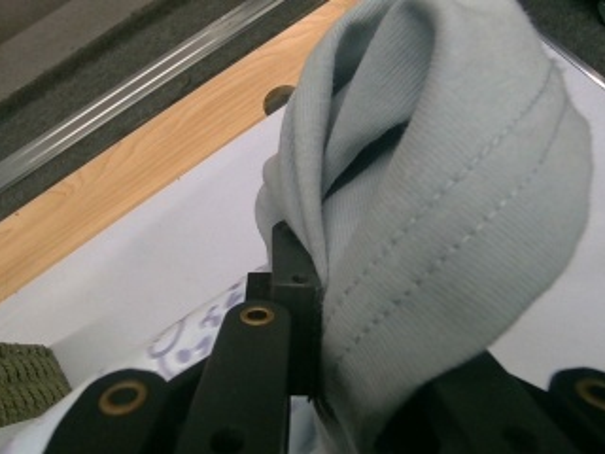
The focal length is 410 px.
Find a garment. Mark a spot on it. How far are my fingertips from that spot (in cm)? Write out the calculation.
Where the fingertips would meet: at (307, 254), depth ≈ 11.4 cm
Garment: at (430, 169), depth ≈ 6.3 cm
Ahead = object depth − fingertip depth = 6.3 − 11.4 = -5.1 cm
Right of the fingertips ≈ 1.5 cm
Down from the fingertips ≈ -1.6 cm
Distance = √(ahead² + right² + down²) = √((-5.1)² + 1.5² + (-1.6)²) = 5.6 cm
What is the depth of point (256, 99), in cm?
47.8
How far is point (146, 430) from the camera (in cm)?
5.3
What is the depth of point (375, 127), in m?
0.085
